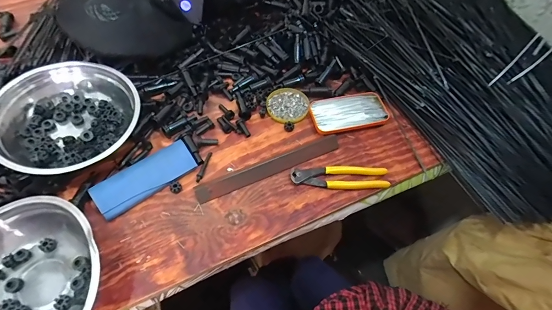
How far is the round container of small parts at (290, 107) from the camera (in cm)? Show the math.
Edge pixels: (265, 103), (309, 103)
Physical size across the line of sight ≈ 8.7 cm
Size in pixels = 309 - 265 = 44 px
Focal length ≈ 320 px
Distance = focal length * physical size / size in pixels = 320 * 8.7 / 44 = 63.3 cm
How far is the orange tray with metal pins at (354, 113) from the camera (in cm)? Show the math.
Edge pixels: (312, 120), (385, 106)
Physical size across the line of sight ≈ 14.5 cm
Size in pixels = sqrt((385 - 312)^2 + (120 - 106)^2) = 74 px
Distance = focal length * physical size / size in pixels = 320 * 14.5 / 74 = 62.7 cm
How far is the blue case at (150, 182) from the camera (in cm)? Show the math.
Edge pixels: (94, 204), (196, 146)
Physical size across the line of sight ≈ 19.0 cm
Size in pixels = sqrt((196 - 94)^2 + (204 - 146)^2) = 117 px
Distance = focal length * physical size / size in pixels = 320 * 19.0 / 117 = 52.0 cm
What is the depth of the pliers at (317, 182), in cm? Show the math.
Edge pixels: (291, 180), (388, 181)
Physical size across the line of sight ≈ 16.5 cm
Size in pixels = sqrt((388 - 291)^2 + (181 - 180)^2) = 97 px
Distance = focal length * physical size / size in pixels = 320 * 16.5 / 97 = 54.4 cm
